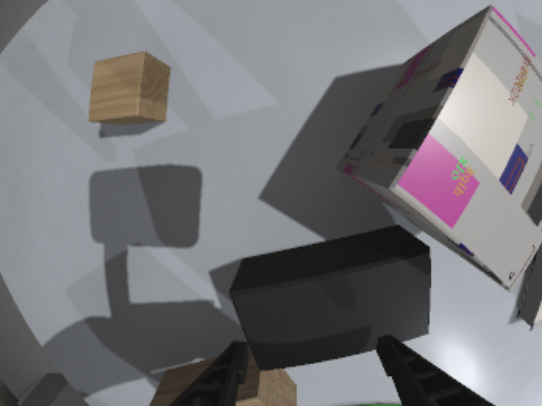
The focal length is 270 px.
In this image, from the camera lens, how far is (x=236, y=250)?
0.130m

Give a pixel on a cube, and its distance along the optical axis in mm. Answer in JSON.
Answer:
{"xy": [130, 89], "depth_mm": 91}

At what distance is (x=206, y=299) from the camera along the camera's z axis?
0.136 metres

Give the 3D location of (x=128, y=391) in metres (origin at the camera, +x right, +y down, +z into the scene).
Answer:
(-0.122, 0.153, 0.161)

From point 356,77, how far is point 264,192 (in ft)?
0.228

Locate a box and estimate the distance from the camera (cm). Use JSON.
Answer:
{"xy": [472, 146], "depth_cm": 4.9}

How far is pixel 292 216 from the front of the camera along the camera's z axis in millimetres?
125

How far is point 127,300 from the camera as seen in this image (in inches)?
5.56

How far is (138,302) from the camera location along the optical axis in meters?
0.141

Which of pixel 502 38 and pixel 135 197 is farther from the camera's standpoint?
pixel 135 197

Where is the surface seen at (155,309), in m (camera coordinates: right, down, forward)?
(-0.070, 0.062, 0.141)

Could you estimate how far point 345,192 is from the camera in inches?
4.75

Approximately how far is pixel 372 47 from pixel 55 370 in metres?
2.683

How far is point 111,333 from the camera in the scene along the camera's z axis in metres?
0.148

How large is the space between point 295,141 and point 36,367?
295.8 centimetres

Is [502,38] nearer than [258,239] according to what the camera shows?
Yes

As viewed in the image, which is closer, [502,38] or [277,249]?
[502,38]

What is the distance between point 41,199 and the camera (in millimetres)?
133

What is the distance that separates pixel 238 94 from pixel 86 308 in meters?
0.169

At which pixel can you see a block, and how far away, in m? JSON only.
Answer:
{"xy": [333, 297], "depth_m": 0.092}
